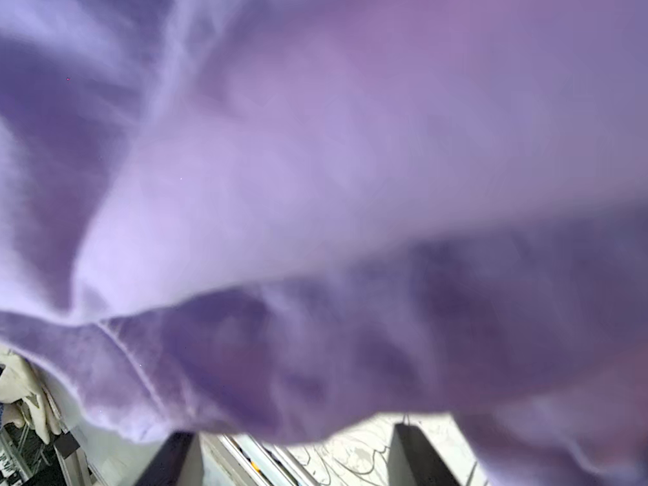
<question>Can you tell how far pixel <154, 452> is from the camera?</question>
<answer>~39 centimetres</answer>
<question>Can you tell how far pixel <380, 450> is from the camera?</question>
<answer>~18 centimetres</answer>
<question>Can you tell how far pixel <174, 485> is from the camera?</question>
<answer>~8 centimetres</answer>
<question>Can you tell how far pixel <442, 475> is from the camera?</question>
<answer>~8 centimetres</answer>
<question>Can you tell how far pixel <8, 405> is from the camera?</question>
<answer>~63 centimetres</answer>
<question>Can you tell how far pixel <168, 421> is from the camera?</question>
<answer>~9 centimetres</answer>
